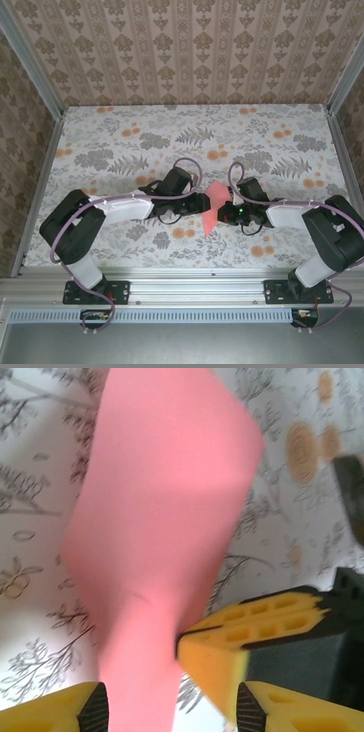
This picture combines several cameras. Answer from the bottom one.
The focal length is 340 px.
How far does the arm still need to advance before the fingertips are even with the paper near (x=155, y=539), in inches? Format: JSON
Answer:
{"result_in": 2.5}
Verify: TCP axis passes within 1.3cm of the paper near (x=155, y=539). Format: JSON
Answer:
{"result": false}
